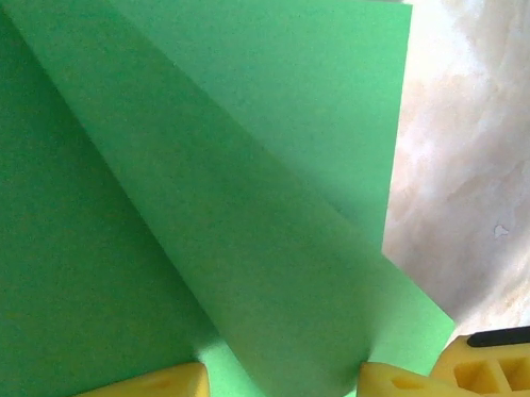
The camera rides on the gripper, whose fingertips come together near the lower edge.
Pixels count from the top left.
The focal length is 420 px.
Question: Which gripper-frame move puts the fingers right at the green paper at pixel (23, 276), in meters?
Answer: 0.039 meters left, 0.038 meters up and 0.016 meters back

